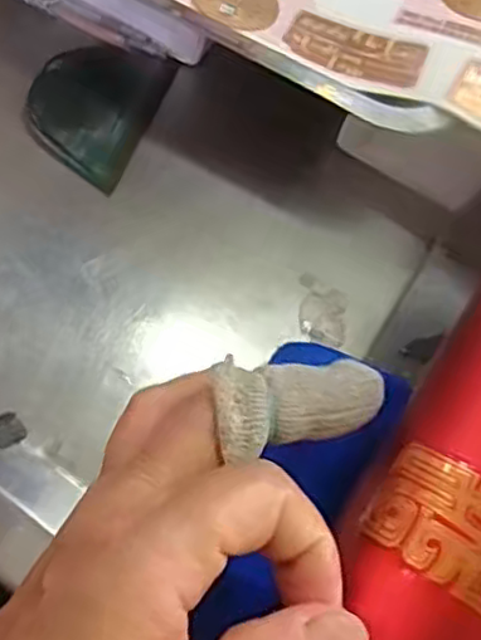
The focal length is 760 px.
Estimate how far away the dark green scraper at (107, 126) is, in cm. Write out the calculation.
Opposite edges: (173, 61), (100, 192)
True span ~ 7.3 cm
Apparent span = sqrt((173 - 100)**2 + (192 - 61)**2) = 150 px
Depth = focal length * true span / apparent span = 760 * 7.3 / 150 = 37.0 cm
